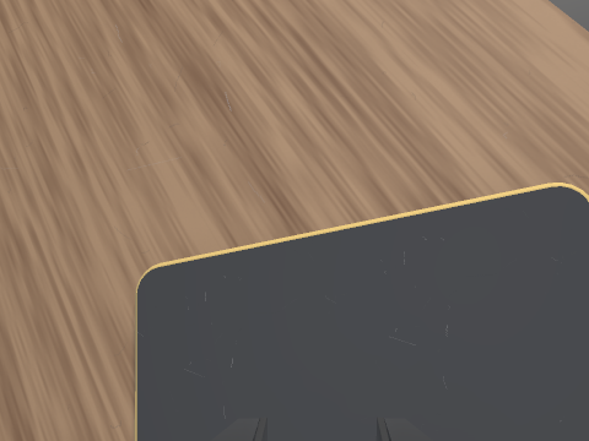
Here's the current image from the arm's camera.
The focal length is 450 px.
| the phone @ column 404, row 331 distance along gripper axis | 3.5 cm |
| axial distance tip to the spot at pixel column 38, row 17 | 14.7 cm |
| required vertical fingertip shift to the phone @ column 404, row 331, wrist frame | 1.1 cm up |
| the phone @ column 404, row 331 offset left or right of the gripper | 2.5 cm to the right |
